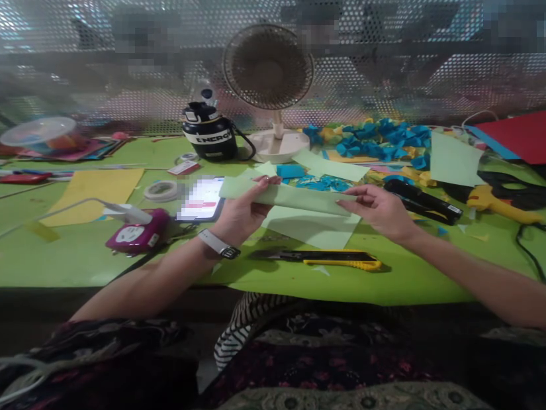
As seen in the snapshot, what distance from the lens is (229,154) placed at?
55.6cm

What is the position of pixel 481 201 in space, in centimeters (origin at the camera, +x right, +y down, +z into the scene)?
(39.4, -0.7, 34.2)

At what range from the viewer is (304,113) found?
0.730m

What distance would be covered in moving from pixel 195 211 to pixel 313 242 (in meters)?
0.236

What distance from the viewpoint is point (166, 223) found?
1.365 feet

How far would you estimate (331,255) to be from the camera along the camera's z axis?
0.309m

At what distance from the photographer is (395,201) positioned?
26.0 centimetres

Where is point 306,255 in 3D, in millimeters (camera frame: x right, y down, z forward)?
(53, 102, 318)

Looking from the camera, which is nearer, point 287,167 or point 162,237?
point 162,237

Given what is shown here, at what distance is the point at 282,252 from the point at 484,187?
438 millimetres

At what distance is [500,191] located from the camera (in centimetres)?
38.2

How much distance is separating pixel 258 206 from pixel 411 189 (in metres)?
0.285

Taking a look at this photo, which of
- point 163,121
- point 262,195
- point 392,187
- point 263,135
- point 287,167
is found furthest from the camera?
point 163,121

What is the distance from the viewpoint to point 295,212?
0.410 m

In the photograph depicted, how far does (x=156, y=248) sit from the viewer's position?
1.253 feet

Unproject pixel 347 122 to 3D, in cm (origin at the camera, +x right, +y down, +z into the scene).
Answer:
(23.9, -34.9, 62.5)

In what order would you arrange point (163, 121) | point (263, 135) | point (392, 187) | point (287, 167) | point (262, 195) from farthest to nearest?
point (163, 121), point (263, 135), point (287, 167), point (392, 187), point (262, 195)

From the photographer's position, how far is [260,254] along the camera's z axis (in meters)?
0.345

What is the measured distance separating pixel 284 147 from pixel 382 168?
0.877 feet

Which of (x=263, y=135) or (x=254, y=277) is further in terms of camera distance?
(x=263, y=135)

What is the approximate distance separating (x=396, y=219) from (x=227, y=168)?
43.9cm

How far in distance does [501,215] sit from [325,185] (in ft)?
1.116
